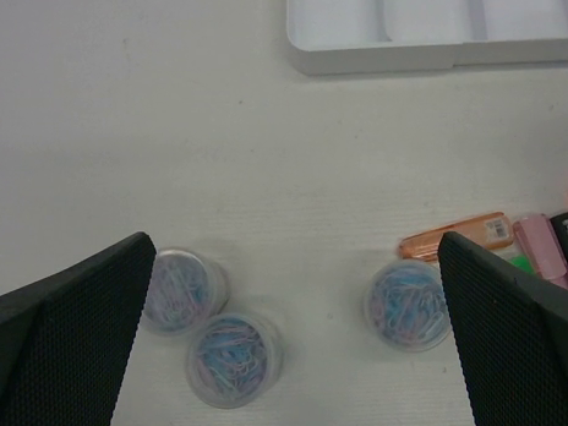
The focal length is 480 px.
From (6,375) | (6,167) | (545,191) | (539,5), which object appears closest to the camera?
(6,375)

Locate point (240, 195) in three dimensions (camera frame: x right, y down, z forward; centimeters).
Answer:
(-3.4, -1.5, 38.6)

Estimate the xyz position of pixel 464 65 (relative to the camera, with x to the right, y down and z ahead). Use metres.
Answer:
(0.151, -0.123, 0.383)

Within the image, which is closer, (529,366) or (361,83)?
(529,366)

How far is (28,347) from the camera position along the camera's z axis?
0.295ft

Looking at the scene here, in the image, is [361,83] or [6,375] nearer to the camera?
[6,375]

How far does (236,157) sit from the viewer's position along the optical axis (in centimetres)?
39.3

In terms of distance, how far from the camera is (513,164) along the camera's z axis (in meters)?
0.36

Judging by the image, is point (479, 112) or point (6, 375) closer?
point (6, 375)

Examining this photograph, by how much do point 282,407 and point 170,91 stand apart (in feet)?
0.88

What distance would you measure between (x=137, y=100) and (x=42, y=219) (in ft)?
0.41

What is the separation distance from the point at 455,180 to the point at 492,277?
28.0 centimetres

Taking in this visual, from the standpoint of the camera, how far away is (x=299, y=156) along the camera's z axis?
0.39 m

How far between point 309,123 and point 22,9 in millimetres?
292

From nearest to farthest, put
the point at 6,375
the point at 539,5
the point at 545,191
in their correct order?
the point at 6,375 < the point at 545,191 < the point at 539,5

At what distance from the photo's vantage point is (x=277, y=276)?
14.57 inches

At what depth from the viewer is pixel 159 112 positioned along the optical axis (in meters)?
0.41

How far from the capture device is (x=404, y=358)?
347 mm

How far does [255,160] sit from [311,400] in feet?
0.62

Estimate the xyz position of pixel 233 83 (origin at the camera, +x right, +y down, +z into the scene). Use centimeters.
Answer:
(-4.3, -11.0, 40.6)

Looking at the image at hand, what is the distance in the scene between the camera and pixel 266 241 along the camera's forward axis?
0.38 m

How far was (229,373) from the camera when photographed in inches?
12.52

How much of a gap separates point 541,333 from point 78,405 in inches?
3.75
